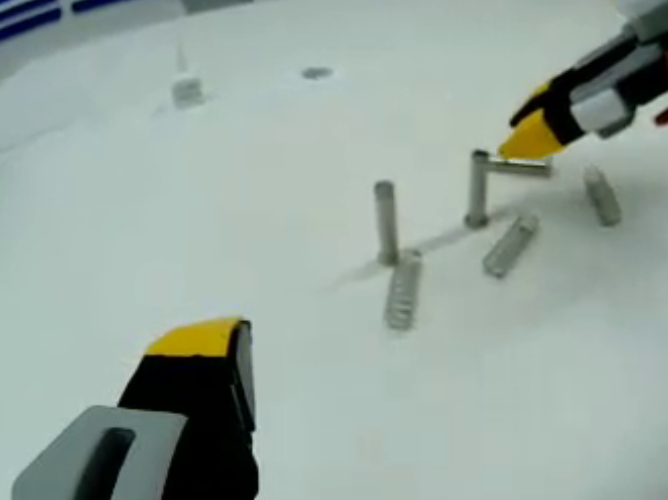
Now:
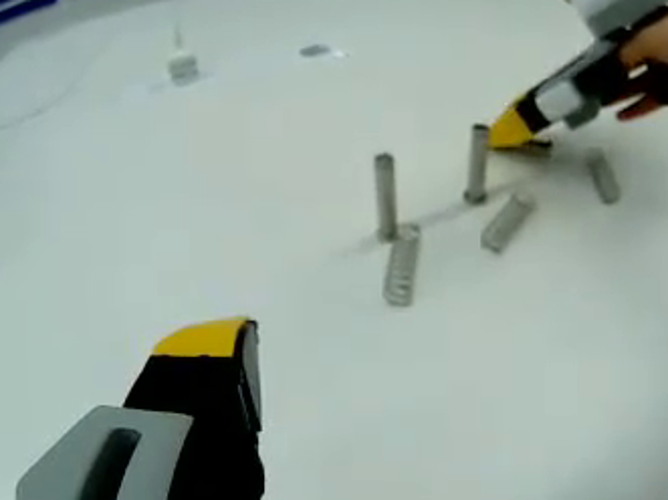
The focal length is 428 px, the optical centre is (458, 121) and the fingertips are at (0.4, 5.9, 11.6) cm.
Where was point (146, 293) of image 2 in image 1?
[146, 312]
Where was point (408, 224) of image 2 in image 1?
[409, 249]
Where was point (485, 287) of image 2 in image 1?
[487, 311]
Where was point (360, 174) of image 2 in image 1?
[360, 200]
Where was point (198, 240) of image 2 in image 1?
[200, 263]
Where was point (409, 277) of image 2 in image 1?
[411, 302]
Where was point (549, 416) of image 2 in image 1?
[552, 437]
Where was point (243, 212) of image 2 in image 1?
[244, 236]
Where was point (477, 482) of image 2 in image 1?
out of view
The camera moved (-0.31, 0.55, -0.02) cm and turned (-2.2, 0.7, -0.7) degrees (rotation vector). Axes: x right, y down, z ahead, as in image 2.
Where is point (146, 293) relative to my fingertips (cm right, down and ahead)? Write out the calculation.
Match in image 1: (146, 312)
Lens distortion: too large to triangulate
Estimated depth: about 19.3 cm
Right of the camera: about -19.0 cm
Down from the camera: about 10.4 cm
From the fingertips = (right, down, depth) - fingertips = (-19.0, 10.4, 19.3) - (0.4, 5.9, 11.6) = (-19.4, 4.5, 7.7) cm
Would the fingertips close on that exact spot? no
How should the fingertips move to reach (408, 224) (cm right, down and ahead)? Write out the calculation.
Match in image 1: (409, 249)
Lens distortion: small
With the camera's turn undone = (409, 249) rotated by (2.2, -0.7, 0.7) degrees = (403, 231)
Disparity in y = 231 - 224 = 7 px, too small to triangulate
Estimated depth: about 26.2 cm
Right of the camera: about -3.2 cm
Down from the camera: about 6.5 cm
From the fingertips = (right, down, depth) - fingertips = (-3.2, 6.5, 26.2) - (0.4, 5.9, 11.6) = (-3.6, 0.6, 14.6) cm
Would the fingertips close on that exact spot? no
